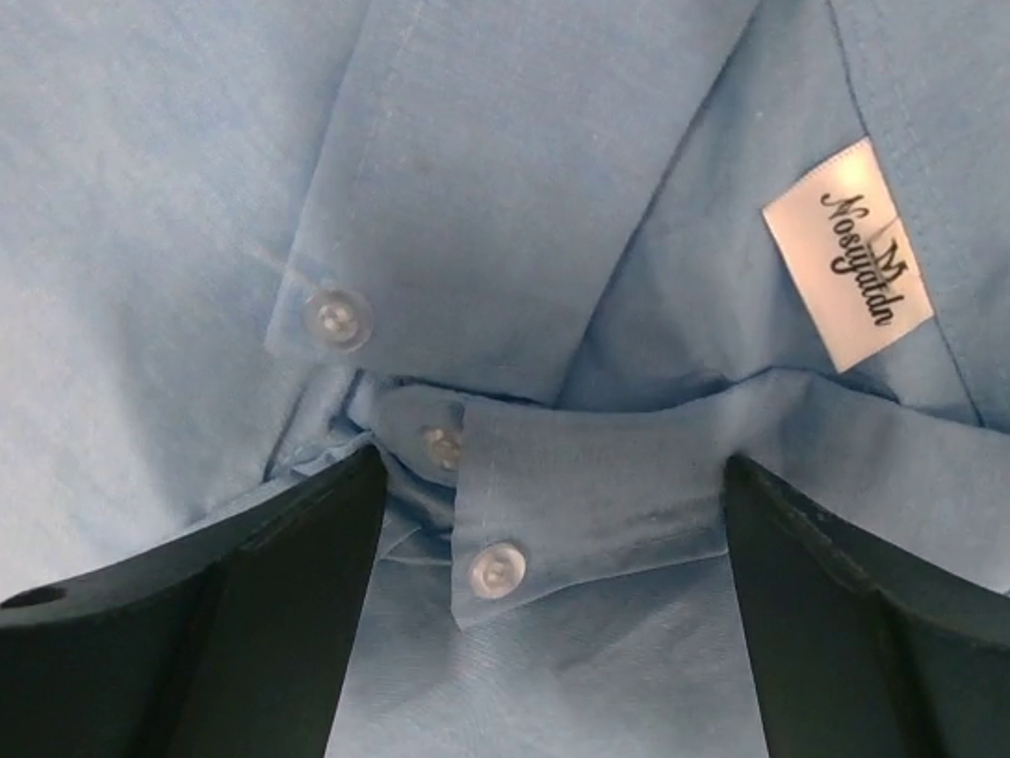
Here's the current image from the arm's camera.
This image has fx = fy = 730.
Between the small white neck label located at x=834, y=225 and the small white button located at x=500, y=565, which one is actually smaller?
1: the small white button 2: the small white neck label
1
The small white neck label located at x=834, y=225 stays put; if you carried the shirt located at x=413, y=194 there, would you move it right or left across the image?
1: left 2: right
2
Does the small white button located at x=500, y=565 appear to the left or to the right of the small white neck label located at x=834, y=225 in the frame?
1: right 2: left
2
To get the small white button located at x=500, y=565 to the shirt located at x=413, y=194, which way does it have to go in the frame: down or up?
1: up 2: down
1
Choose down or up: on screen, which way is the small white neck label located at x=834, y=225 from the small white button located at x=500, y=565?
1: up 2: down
1
